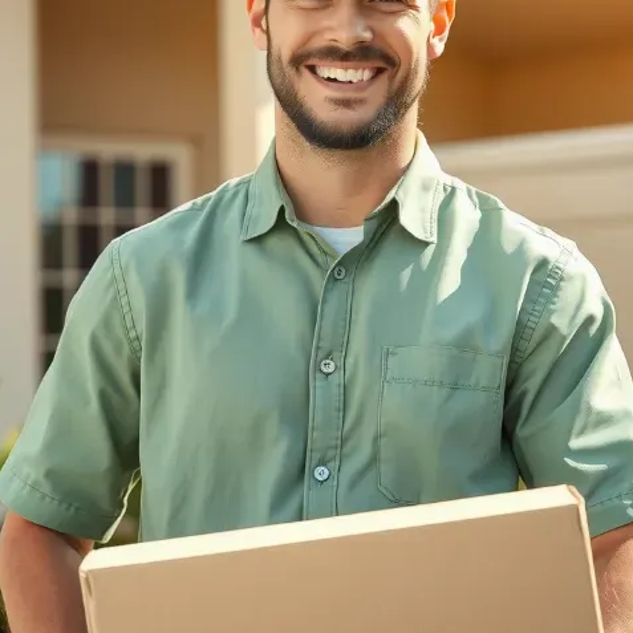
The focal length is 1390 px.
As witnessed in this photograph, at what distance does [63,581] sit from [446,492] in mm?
527

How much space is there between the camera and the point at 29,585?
1867 mm

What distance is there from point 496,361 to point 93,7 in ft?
20.2

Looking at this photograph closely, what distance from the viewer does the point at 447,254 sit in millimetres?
1861

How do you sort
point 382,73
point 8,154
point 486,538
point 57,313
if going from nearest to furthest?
1. point 486,538
2. point 382,73
3. point 8,154
4. point 57,313

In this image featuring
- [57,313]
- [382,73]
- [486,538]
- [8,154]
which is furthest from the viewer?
[57,313]

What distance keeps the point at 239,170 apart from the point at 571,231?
1338 mm

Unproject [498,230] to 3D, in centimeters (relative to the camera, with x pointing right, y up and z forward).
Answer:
(24, 12, 187)

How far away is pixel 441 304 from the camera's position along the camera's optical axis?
6.00ft

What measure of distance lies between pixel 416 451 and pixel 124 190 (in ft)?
20.5

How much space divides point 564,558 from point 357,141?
0.64m

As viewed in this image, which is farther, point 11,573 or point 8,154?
point 8,154

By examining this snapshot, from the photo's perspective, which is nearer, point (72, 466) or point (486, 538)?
point (486, 538)

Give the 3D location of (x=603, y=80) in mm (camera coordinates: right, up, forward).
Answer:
(1510, 1244, 7274)

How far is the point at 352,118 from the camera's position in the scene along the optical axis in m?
1.79

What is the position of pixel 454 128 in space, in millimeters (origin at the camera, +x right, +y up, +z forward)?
(827, 1129, 8282)

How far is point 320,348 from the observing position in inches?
71.8

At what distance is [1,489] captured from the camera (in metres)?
1.90

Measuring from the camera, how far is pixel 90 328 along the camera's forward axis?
6.07ft

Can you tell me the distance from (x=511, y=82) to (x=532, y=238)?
20.8ft

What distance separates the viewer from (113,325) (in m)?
1.85

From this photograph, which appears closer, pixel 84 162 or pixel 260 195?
pixel 260 195

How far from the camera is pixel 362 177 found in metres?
1.89
